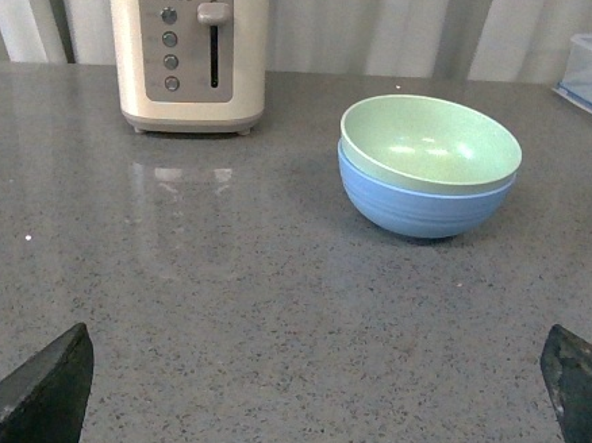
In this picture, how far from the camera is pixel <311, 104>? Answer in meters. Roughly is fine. approx. 0.67m
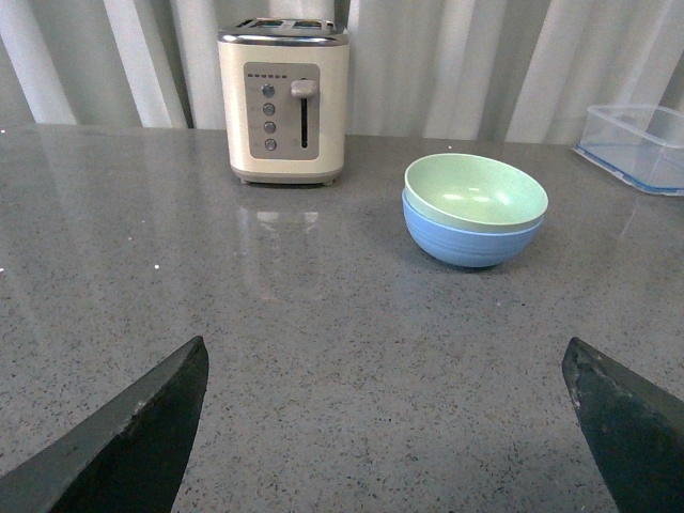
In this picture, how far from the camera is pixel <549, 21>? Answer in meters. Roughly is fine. approx. 0.67m
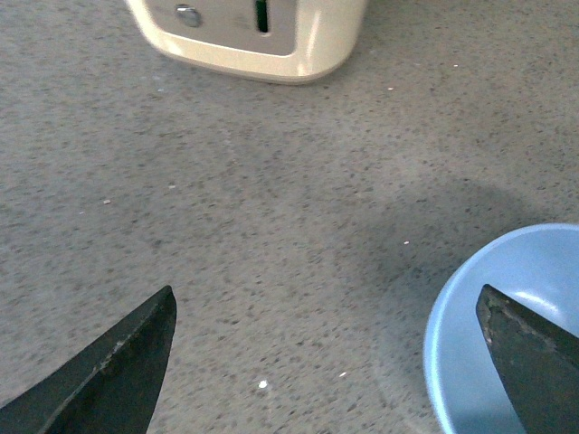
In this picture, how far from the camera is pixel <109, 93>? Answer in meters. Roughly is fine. approx. 0.26m
